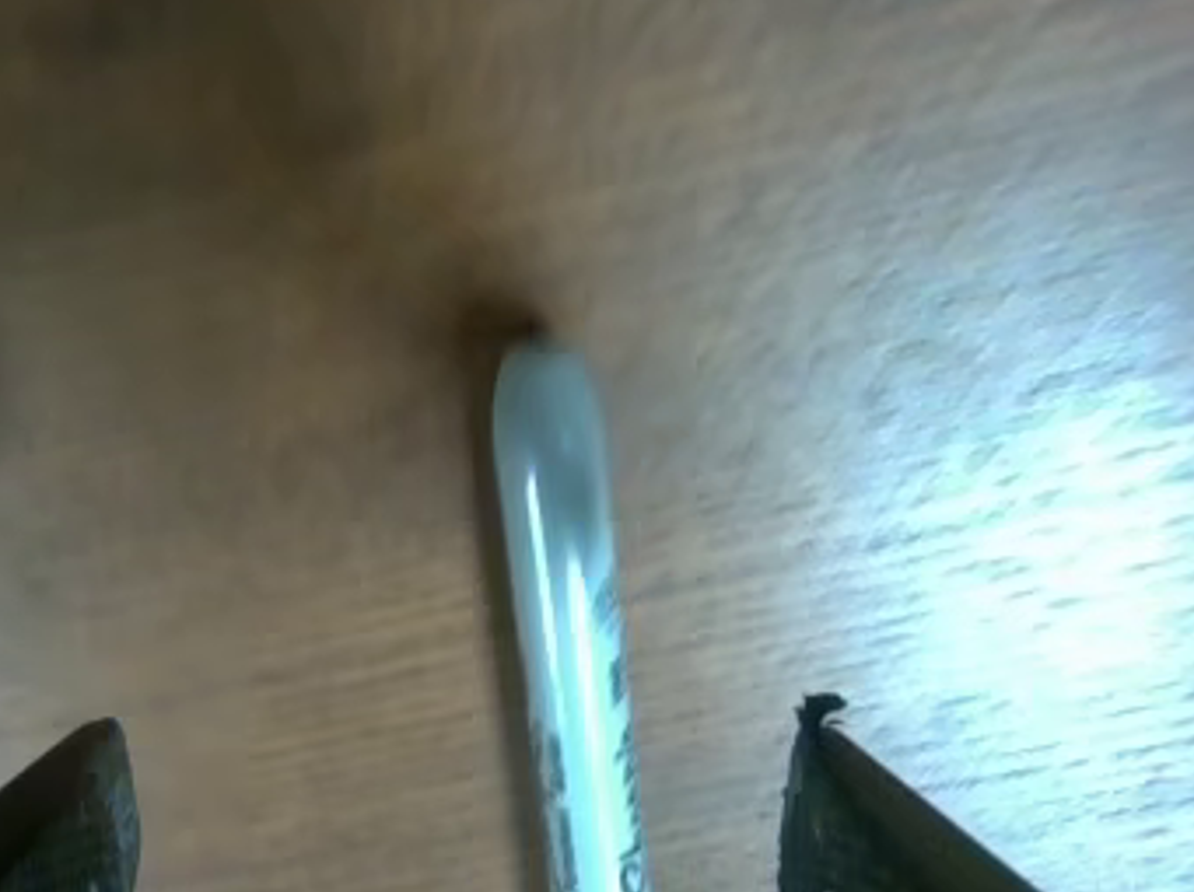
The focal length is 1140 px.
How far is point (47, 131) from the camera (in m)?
0.111
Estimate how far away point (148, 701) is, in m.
0.136
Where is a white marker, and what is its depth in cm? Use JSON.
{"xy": [554, 491], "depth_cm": 11.6}
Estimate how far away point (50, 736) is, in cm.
13.8
